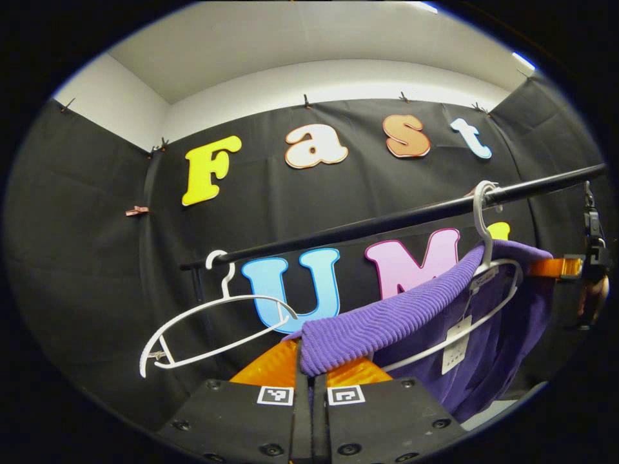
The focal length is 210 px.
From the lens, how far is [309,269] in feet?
2.13

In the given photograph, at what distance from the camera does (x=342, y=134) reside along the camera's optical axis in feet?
2.41

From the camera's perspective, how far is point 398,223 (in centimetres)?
18.3

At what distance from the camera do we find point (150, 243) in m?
0.73

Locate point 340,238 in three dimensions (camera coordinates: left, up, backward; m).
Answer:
(-0.033, -0.008, -0.212)

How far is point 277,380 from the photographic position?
75mm

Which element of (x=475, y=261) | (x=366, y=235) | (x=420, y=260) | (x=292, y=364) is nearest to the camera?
(x=292, y=364)

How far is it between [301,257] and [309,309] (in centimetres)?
19.6

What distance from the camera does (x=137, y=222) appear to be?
743mm

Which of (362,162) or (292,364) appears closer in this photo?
(292,364)

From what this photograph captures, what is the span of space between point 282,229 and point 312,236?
462 millimetres

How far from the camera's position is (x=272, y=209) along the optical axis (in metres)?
0.70

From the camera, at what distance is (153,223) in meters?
0.75

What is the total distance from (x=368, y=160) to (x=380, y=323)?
2.337ft

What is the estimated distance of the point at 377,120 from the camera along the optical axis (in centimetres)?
73.3

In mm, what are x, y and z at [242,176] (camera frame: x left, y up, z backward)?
(260, 243, -741)

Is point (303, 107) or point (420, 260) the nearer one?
point (420, 260)

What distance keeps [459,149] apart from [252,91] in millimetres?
1521

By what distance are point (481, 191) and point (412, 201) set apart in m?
0.57

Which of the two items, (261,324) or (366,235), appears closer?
(366,235)

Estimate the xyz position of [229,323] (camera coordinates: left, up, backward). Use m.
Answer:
(0.287, -0.371, -0.635)

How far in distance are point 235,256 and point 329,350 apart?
0.23 metres

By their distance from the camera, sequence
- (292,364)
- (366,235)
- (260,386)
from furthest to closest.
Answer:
(366,235)
(292,364)
(260,386)
